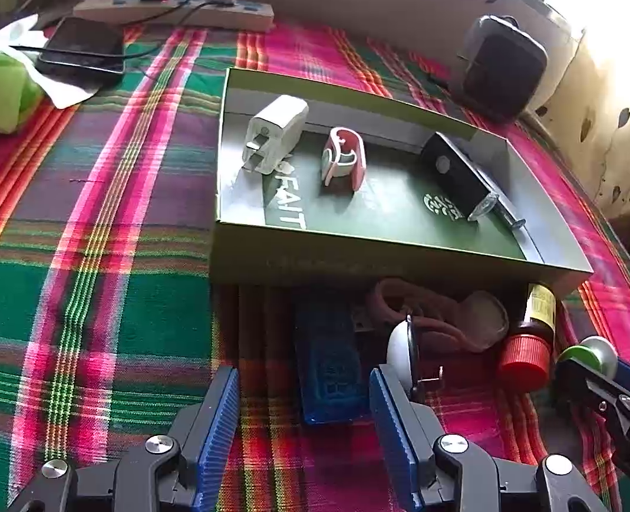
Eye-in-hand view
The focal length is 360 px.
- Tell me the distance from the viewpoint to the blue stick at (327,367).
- 123 mm.
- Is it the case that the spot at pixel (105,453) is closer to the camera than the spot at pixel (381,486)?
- Yep.
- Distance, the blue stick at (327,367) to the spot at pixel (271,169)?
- 117 mm.
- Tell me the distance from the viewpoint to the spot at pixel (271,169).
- 196 mm.
